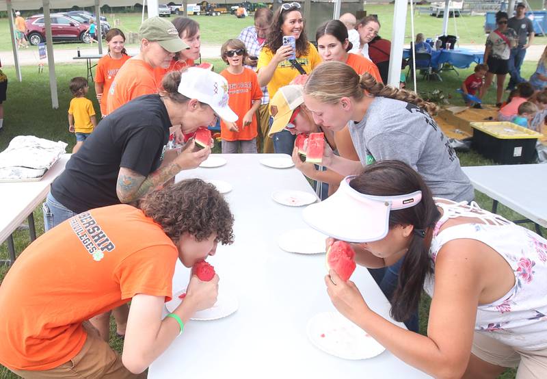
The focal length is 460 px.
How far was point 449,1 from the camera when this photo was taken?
13.8m

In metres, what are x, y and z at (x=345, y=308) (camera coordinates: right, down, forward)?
(0.22, 0.37, 1.41)

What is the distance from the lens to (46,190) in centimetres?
287

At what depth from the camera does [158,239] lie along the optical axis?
1437 millimetres

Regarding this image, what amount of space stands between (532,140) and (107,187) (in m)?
5.39

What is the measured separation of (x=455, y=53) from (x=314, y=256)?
12.5 metres

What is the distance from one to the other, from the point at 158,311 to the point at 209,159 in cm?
227

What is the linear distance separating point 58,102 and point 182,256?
9.28 metres

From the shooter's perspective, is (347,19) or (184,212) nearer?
(184,212)

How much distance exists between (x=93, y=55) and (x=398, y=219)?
13.2 metres

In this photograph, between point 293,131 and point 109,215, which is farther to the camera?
point 293,131

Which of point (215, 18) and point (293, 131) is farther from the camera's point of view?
point (215, 18)

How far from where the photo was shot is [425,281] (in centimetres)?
155

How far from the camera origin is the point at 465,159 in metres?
6.21

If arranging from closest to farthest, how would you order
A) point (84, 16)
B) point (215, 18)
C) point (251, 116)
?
point (251, 116) → point (84, 16) → point (215, 18)

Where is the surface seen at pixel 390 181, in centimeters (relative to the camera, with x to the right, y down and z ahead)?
(34, -2, 134)

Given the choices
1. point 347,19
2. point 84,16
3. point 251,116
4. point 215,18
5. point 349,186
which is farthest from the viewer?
point 215,18

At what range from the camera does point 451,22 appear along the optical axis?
27.2 m

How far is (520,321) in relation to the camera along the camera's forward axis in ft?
4.77

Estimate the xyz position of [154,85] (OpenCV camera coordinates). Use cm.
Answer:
(-81, -70, 311)

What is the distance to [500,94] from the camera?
9844 millimetres

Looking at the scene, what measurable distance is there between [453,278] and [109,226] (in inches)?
40.8

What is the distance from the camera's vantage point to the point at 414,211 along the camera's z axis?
4.50 ft
